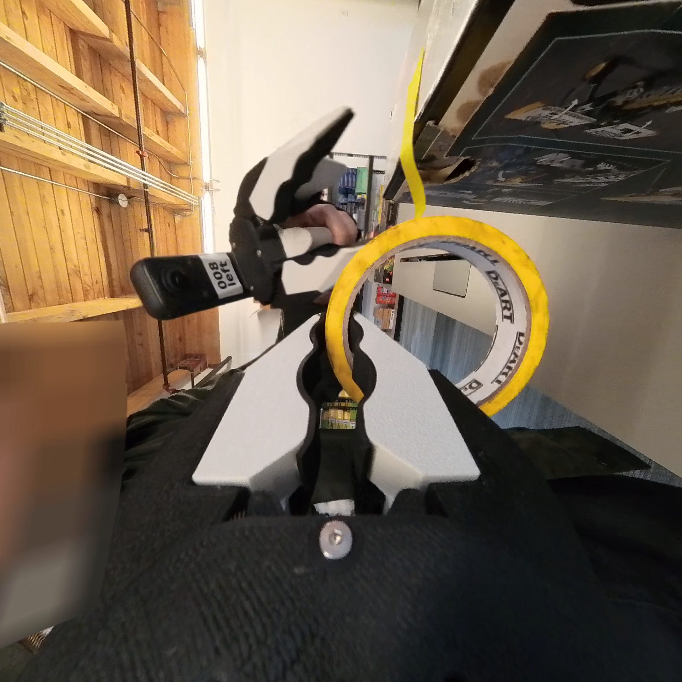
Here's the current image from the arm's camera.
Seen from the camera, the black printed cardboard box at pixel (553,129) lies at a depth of 9.5 cm.
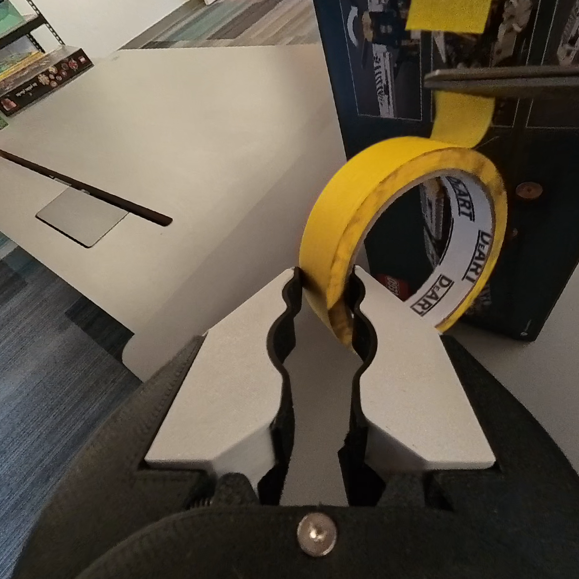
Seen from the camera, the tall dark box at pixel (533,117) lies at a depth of 12.7 cm.
